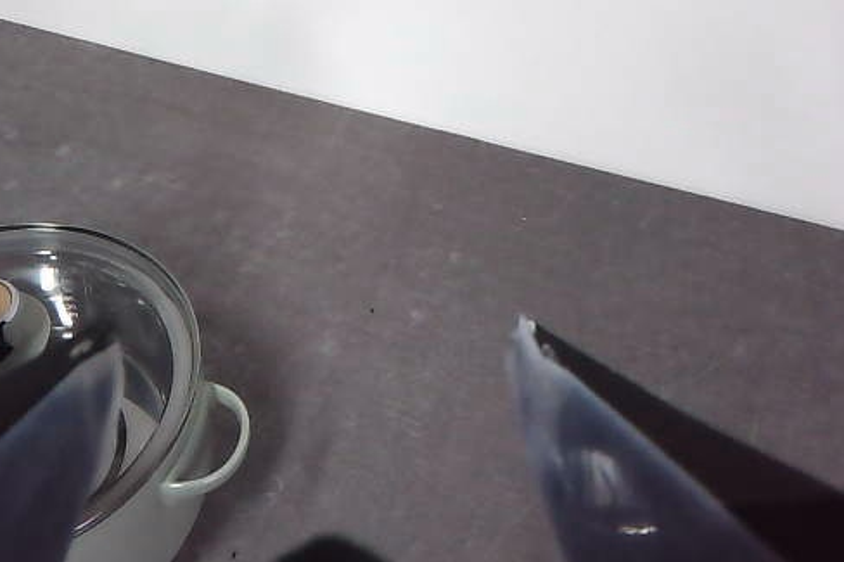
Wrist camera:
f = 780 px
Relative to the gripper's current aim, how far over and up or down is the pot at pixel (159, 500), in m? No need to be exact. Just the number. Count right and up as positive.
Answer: (-0.09, -0.25)
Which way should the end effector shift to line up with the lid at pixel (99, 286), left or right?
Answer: left
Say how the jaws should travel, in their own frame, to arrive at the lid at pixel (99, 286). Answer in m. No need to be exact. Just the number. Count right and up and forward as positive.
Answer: (-0.15, -0.18, 0.36)
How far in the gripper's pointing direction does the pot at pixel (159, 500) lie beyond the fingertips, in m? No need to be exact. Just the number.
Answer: 0.23
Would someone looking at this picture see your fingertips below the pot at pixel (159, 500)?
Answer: no
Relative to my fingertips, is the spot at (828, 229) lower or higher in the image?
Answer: higher
